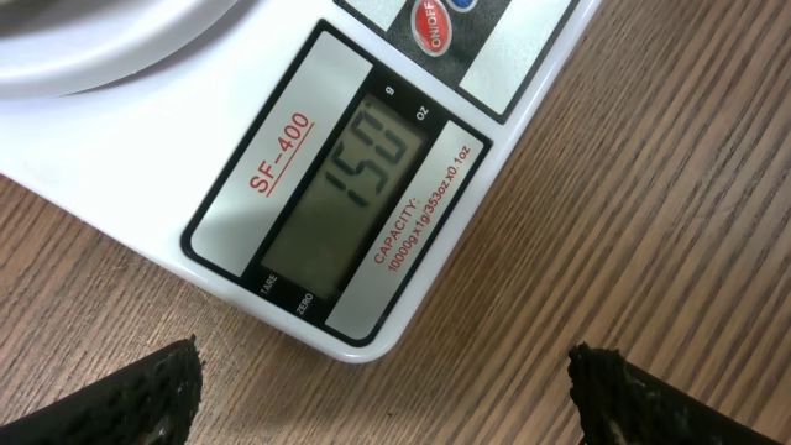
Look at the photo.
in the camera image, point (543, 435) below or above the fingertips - Below
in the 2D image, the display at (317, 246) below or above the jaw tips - Above
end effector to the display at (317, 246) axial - 20 mm
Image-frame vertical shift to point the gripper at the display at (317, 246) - Up
